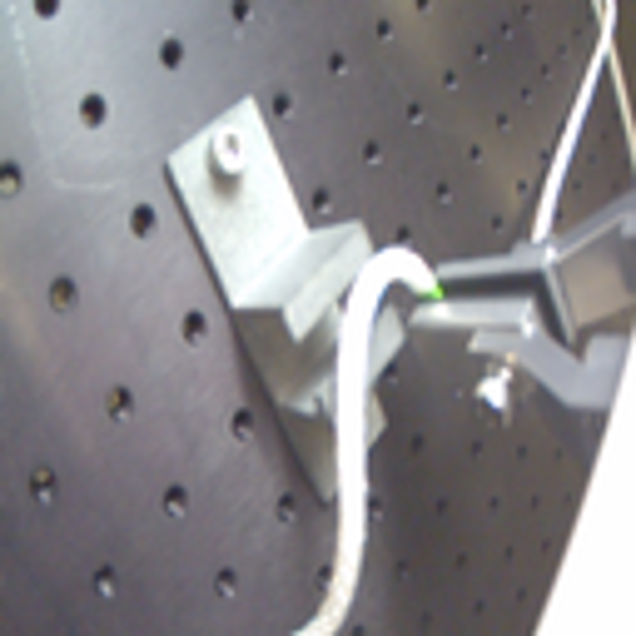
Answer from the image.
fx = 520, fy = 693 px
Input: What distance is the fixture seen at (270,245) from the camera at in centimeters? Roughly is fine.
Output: 14 centimetres
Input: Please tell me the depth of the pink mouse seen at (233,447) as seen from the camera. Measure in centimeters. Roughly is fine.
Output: I can't spot any pink mouse.
